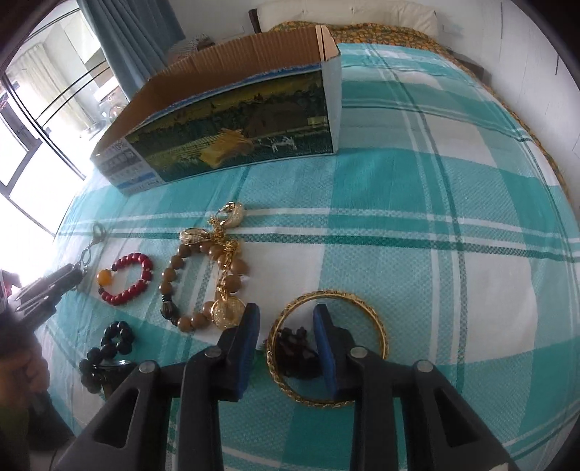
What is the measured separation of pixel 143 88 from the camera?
23.5 centimetres

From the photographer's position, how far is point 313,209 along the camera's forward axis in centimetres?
15.9

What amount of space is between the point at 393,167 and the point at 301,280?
12.0 centimetres

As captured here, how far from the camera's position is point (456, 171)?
0.145m

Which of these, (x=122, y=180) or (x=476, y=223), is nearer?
(x=476, y=223)

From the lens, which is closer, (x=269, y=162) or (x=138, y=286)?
(x=138, y=286)

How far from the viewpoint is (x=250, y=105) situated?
138mm

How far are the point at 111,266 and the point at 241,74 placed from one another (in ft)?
1.045

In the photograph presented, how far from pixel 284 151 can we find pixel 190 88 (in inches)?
10.03

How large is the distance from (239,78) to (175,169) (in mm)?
196

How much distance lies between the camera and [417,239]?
0.430ft

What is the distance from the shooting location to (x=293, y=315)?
129mm

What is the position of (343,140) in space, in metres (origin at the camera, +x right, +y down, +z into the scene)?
(0.054, -0.103, 0.186)

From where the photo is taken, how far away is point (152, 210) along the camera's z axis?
20.7 centimetres

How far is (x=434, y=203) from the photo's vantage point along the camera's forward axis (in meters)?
0.138

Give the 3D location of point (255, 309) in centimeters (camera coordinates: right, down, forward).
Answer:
(-1.6, 3.2, 11.5)

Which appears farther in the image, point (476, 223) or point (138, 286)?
point (138, 286)
